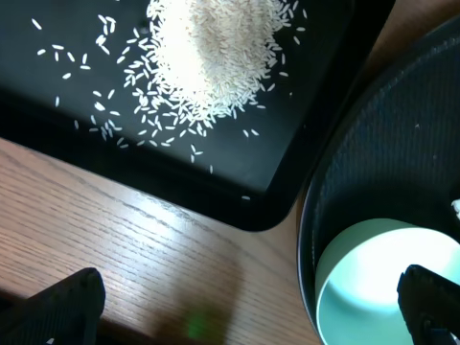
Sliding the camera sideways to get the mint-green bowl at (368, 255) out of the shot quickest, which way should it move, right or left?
Left.
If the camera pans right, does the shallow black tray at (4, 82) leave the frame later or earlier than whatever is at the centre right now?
Earlier.
